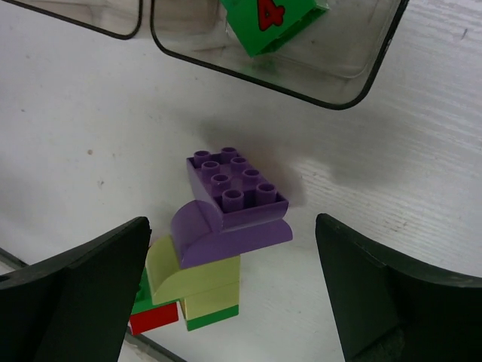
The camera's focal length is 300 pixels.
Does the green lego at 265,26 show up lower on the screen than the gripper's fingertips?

No.

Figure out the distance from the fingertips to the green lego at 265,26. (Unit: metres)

0.088 meters from the fingertips.

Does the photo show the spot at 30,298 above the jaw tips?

No.

